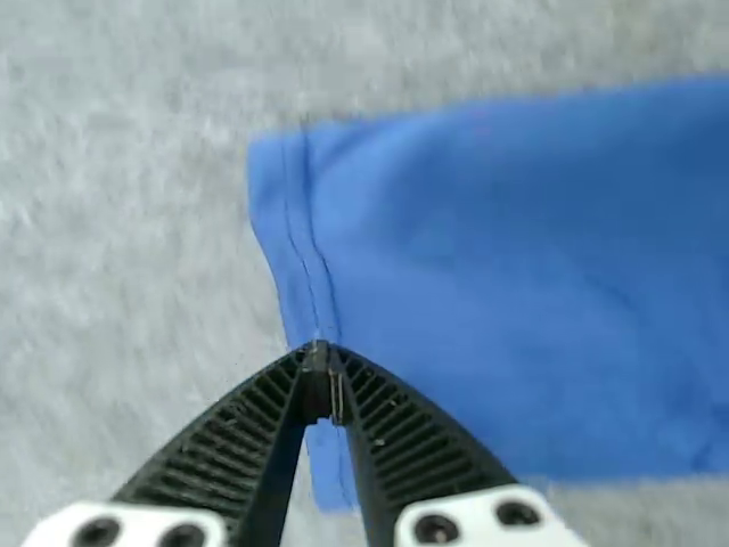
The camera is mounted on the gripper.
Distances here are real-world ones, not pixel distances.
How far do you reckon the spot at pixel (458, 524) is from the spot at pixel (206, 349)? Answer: 146 mm
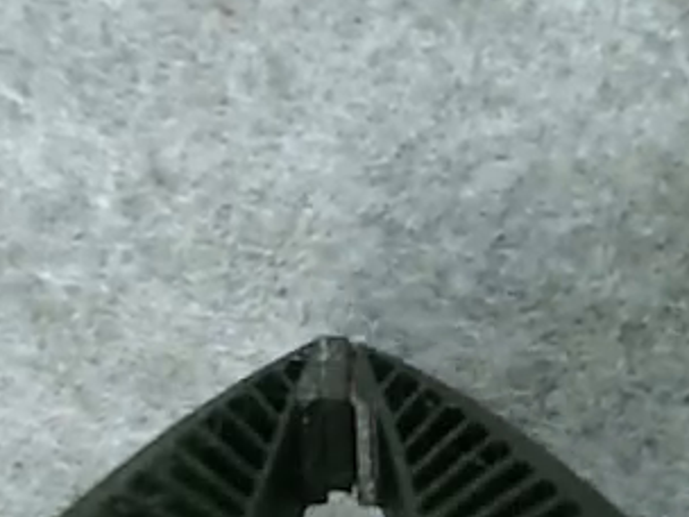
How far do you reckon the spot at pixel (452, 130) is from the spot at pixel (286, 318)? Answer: 31 mm
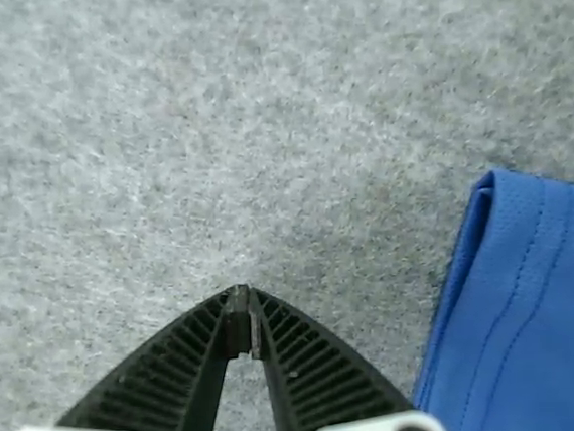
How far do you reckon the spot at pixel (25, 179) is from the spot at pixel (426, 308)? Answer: 120 mm
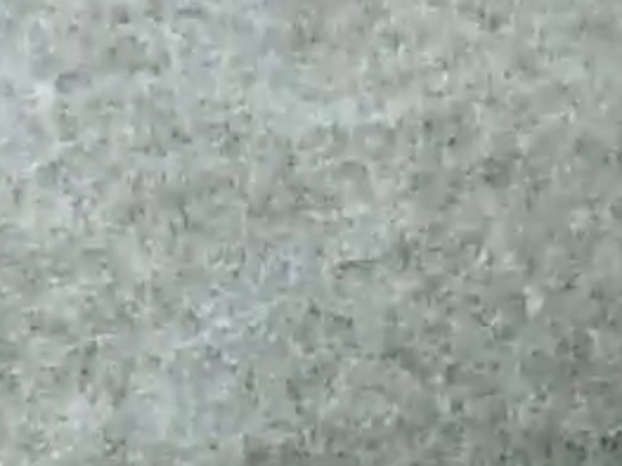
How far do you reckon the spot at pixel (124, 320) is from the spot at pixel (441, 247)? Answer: 41 mm
